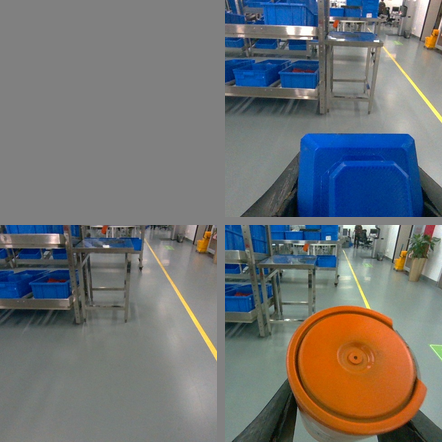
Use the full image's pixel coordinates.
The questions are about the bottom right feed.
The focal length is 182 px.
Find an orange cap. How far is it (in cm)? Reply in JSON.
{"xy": [353, 369], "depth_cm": 6.5}
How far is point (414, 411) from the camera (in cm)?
6.2
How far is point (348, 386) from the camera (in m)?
0.064
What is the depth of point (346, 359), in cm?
6.6
